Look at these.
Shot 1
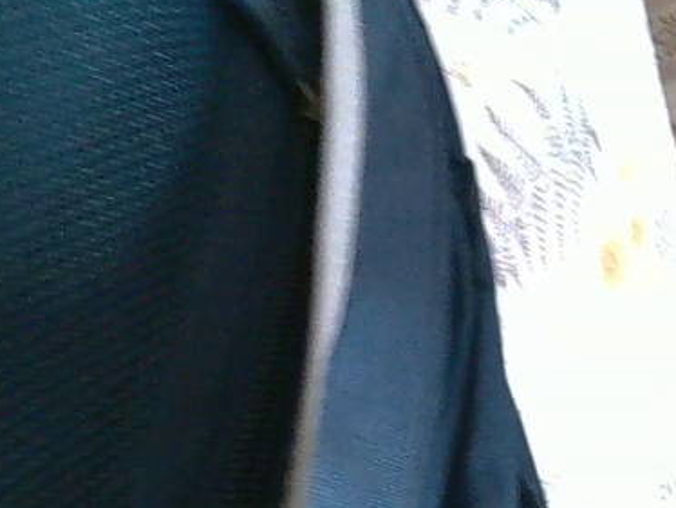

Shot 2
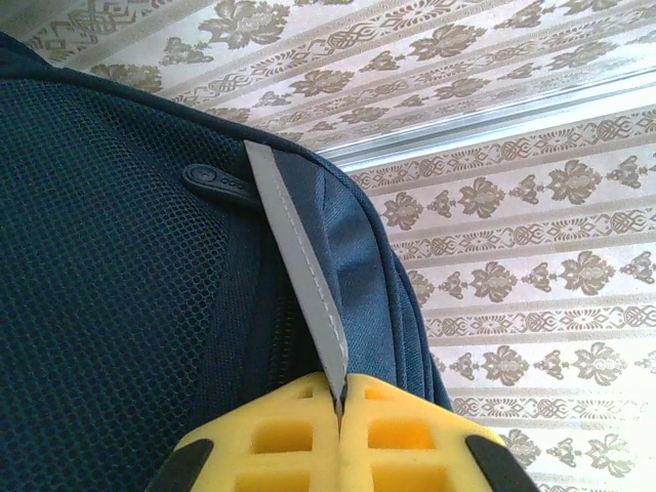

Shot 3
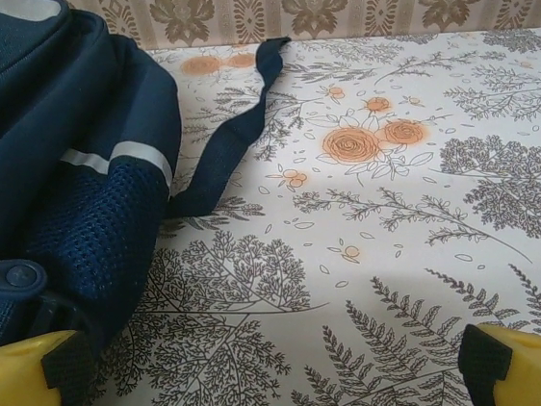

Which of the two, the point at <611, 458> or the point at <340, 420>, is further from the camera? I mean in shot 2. The point at <611, 458>.
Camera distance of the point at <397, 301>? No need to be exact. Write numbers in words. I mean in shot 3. Nineteen centimetres.
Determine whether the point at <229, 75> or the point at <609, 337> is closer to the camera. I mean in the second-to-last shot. The point at <229, 75>.
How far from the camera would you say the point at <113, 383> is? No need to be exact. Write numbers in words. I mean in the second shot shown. Nine centimetres.
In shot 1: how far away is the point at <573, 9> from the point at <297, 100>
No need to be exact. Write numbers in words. Thirty-two centimetres.
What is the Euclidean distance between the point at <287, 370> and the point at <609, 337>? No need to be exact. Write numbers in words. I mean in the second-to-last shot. Sixty-eight centimetres.
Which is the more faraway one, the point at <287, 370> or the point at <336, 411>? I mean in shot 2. The point at <287, 370>.
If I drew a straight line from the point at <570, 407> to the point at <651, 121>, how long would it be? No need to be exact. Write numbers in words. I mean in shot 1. Twenty-one centimetres.
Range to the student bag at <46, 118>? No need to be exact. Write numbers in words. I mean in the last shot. Seventeen centimetres.
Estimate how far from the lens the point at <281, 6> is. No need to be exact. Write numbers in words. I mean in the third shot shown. Forty centimetres.
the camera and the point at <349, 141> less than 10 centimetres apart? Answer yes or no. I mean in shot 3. No.
